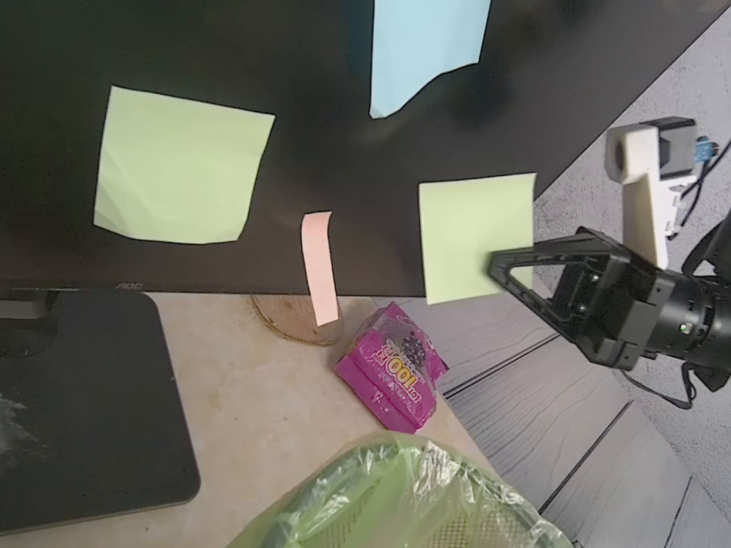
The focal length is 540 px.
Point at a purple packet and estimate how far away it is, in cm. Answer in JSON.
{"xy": [392, 366], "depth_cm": 66.5}
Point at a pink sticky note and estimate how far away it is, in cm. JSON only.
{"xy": [317, 222], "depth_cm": 36.2}
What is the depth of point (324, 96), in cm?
28.0
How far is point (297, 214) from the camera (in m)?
0.347
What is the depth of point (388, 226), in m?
0.408
